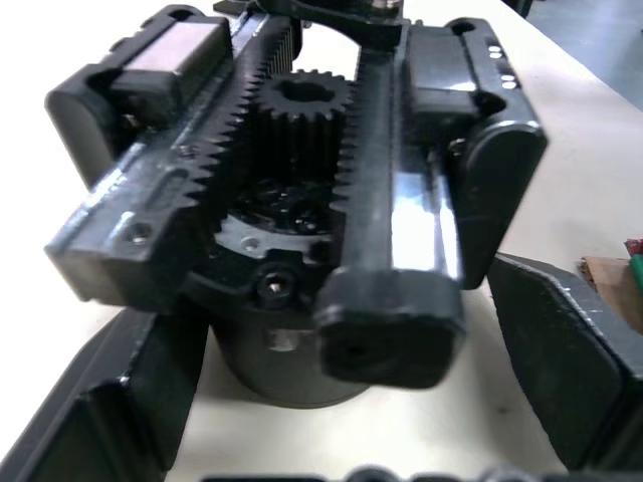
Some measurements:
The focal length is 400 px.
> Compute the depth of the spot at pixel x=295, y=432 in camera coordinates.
Somewhere near 3.2in.
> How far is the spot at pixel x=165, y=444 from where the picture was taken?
Looks like 2.6in.
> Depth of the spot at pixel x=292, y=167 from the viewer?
It's 2.7in away.
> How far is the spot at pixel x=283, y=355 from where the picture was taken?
2.6in or so.
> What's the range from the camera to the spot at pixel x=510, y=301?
3.3in from the camera.
